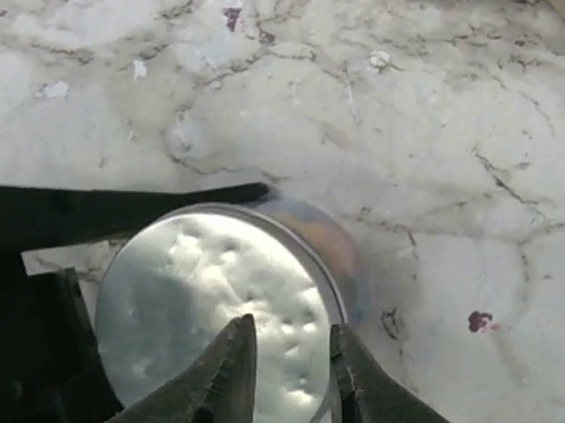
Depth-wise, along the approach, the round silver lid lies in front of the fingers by 4 cm.
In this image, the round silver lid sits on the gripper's left.
